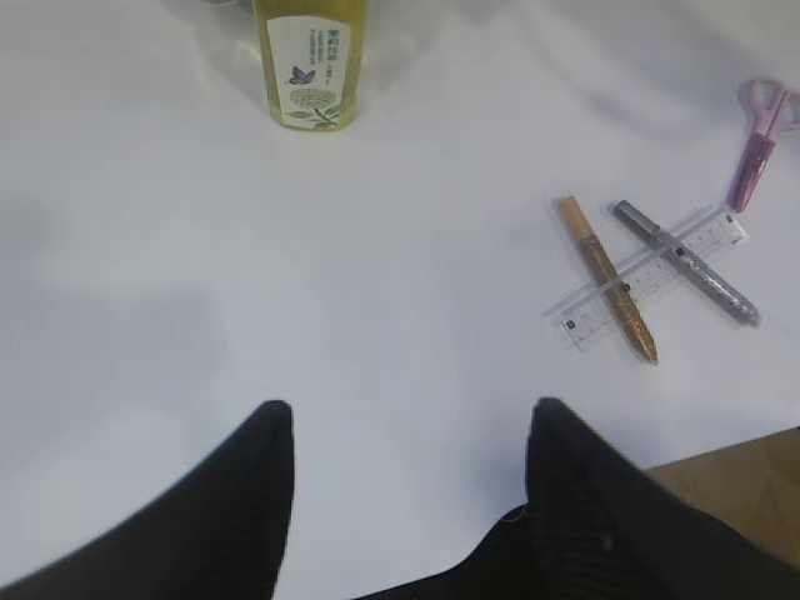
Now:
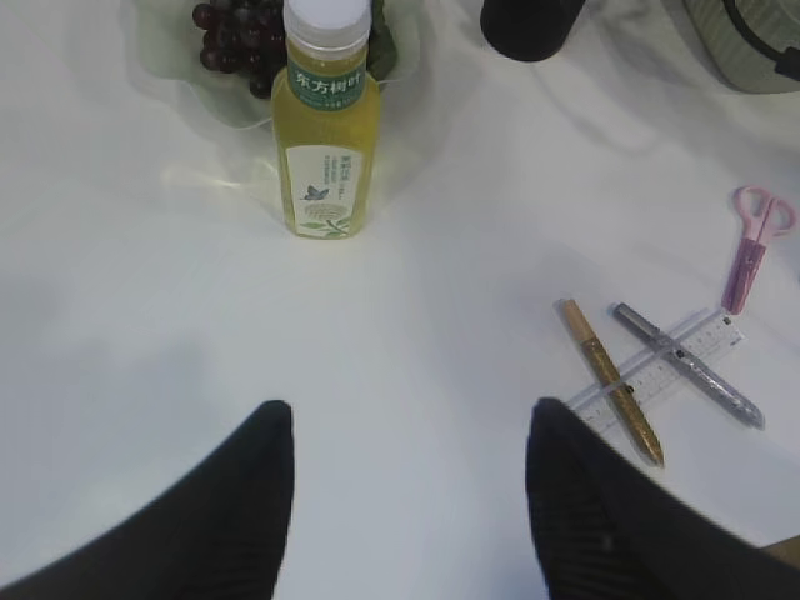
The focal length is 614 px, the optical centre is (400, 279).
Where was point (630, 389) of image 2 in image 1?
[627, 287]
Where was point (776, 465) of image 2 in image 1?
[769, 362]
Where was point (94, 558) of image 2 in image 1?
on the gripper
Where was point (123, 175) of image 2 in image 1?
[93, 59]
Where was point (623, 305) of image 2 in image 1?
[624, 203]
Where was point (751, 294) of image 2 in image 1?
[757, 191]
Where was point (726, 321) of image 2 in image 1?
[729, 219]
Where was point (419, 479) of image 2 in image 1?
[412, 375]
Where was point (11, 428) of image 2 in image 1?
out of view
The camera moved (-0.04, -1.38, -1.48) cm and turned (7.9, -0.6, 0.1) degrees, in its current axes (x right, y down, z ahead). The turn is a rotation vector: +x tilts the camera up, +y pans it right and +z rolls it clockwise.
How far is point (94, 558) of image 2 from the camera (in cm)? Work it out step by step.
In image 1: it moves with the camera, so can't triangulate
Estimated depth ≈ 6.8 cm
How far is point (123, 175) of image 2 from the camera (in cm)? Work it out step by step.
In image 1: (93, 59)
Lens distortion: small
Without the rotation = (93, 59) rotated by (-7.9, 0.6, -0.1) degrees = (112, 152)
Parallax in y = 152 - 175 = -23 px
Pixels from centre = 152 - 279 = -127 px
Depth = (focal length × move down - pixels from centre × move ahead) / parallax = (614 × (-1.38) - (-127) × (-1.48)) / (-23) = (-847.32 - 187.96) / (-23) = -1035.28 / (-23) = 45.0 cm
